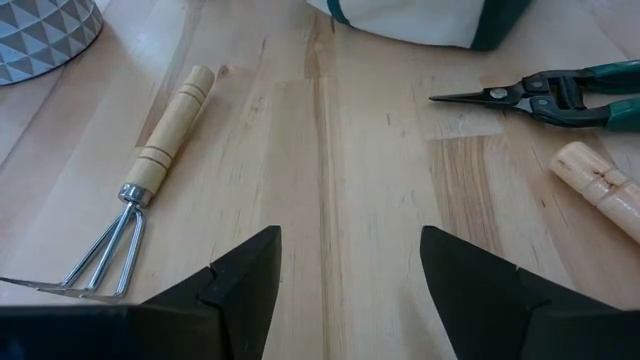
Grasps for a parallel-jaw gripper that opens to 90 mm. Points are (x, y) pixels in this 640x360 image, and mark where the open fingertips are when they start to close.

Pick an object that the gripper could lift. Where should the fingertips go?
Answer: [[136, 149], [216, 133]]

